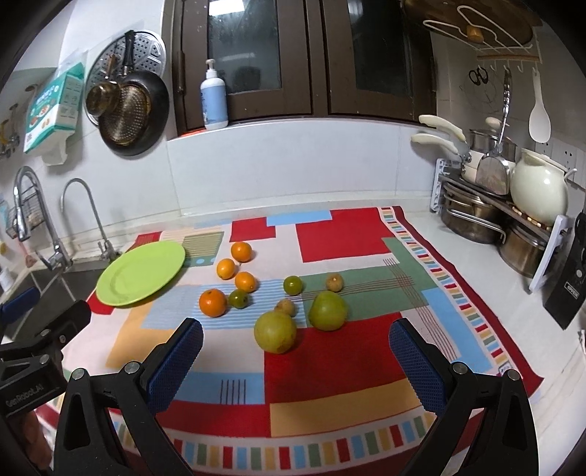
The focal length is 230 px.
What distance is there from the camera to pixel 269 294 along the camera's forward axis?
1.099ft

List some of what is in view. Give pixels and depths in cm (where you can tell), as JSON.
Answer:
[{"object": "soap bottle", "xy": [213, 97], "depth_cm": 40.0}, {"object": "yellow-green pear", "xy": [275, 331], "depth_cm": 22.8}, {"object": "bare green plate", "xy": [141, 271], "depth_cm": 38.9}, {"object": "cream kettle", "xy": [538, 196]}, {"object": "knife block", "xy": [566, 289]}, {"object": "green apple", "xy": [328, 310], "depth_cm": 25.1}]

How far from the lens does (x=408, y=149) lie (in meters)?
0.501

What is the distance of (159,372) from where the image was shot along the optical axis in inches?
2.48

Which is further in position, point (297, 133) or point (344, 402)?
point (297, 133)

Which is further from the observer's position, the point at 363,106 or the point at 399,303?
the point at 363,106

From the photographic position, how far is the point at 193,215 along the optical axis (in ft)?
1.746

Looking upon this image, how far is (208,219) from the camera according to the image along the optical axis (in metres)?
0.538

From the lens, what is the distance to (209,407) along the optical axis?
18.2 centimetres

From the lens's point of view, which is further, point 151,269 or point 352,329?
point 151,269

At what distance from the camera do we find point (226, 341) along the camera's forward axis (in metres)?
0.260

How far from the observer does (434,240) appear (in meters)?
0.446

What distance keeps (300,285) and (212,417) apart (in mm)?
214

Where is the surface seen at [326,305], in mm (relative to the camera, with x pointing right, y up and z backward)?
(35, -61, -253)

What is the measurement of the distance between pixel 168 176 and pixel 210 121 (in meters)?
0.174

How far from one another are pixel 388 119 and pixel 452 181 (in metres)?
0.243

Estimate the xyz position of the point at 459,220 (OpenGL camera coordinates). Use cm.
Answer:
(40.0, 7.8, -44.5)

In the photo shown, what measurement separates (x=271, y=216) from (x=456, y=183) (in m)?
0.475
